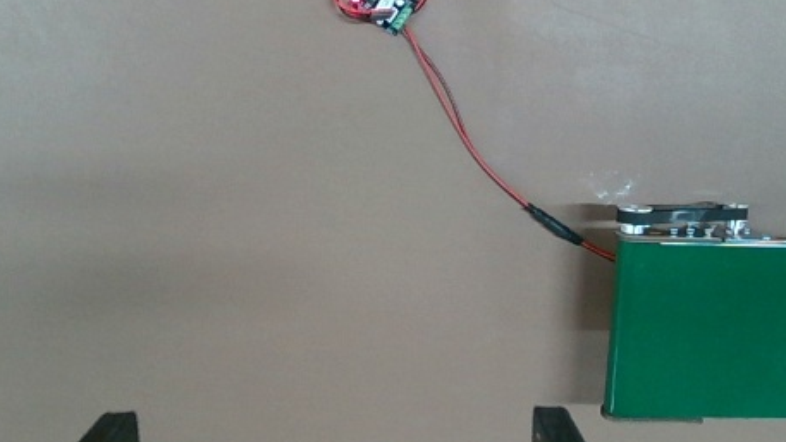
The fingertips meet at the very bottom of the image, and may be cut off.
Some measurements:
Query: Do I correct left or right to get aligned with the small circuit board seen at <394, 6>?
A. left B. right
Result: B. right
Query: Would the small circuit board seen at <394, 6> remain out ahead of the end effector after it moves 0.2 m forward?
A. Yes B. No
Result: A. Yes
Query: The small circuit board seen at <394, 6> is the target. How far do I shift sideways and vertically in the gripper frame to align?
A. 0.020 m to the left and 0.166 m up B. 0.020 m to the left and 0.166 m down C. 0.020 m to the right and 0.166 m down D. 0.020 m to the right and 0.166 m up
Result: D. 0.020 m to the right and 0.166 m up
